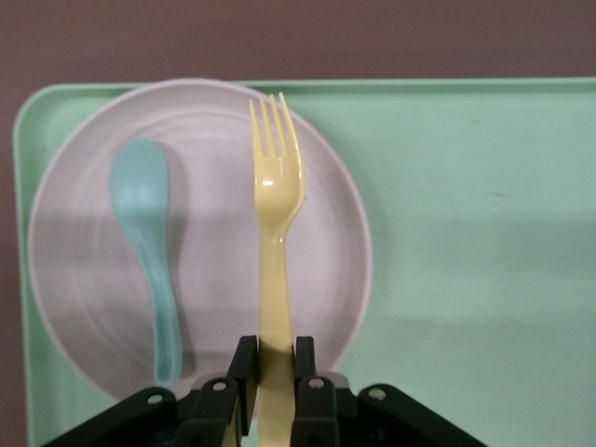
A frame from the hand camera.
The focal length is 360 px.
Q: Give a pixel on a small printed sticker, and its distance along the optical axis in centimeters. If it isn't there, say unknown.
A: unknown
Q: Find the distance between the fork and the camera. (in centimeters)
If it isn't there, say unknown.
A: Approx. 15.8 centimetres.
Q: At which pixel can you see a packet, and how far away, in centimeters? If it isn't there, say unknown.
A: unknown
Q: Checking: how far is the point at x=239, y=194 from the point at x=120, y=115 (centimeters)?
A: Approx. 8.0 centimetres.
